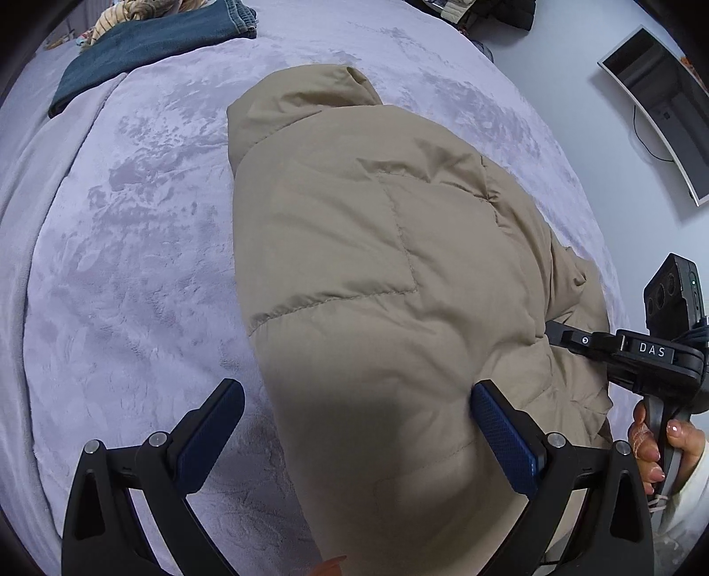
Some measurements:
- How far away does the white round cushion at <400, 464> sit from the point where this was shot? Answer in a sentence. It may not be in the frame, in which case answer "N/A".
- N/A
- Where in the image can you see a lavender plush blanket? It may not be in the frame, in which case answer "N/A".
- <132, 221>
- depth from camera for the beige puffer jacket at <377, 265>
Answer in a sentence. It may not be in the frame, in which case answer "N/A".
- The distance between the lens and the beige puffer jacket at <377, 265> is 0.103 m.
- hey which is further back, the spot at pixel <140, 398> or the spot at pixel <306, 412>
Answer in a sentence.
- Between the spot at pixel <140, 398> and the spot at pixel <306, 412>, the greater distance from the camera belongs to the spot at pixel <140, 398>.
